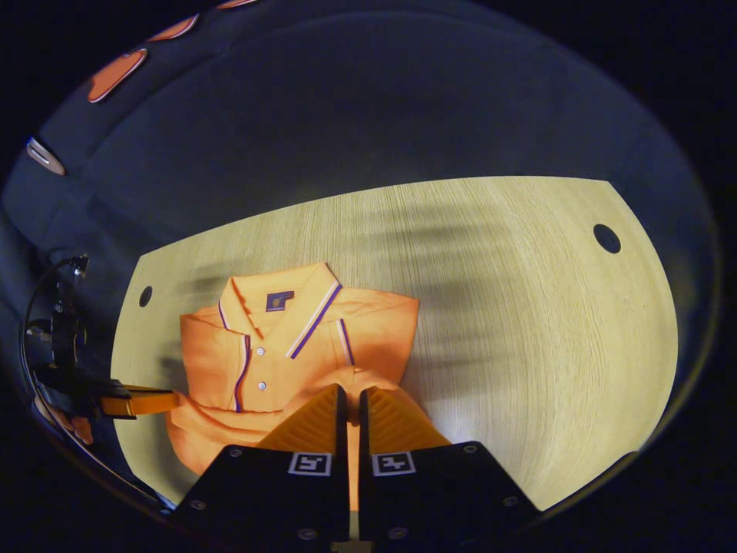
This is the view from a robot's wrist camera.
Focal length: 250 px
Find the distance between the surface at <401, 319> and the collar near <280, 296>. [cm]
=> 14.9cm
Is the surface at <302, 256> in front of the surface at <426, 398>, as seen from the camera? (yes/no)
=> no
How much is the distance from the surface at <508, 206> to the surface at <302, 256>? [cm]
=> 31.2cm
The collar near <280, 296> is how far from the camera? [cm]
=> 28.7cm
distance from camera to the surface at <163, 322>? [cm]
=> 31.6cm
